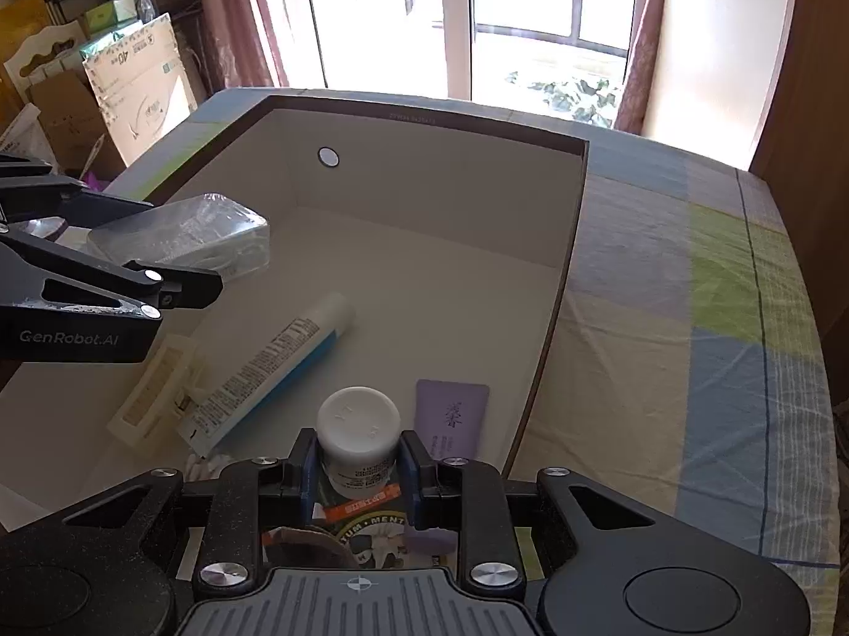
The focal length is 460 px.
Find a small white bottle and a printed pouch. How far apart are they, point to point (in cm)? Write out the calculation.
Small white bottle: at (358, 429), depth: about 12.8 cm
Printed pouch: at (366, 527), depth: about 23.5 cm
Offset in the image plane: about 7.9 cm
Depth offset = 23.5 - 12.8 = 10.7 cm
Distance = sqrt(offset in the image plane^2 + depth offset^2) = sqrt(7.9^2 + 10.7^2) = 13.3 cm
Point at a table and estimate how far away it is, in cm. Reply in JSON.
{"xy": [699, 337], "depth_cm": 27.7}
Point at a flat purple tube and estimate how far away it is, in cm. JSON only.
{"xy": [450, 417], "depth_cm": 25.8}
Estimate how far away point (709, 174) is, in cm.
39.2
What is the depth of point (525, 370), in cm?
28.3
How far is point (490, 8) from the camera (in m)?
1.785
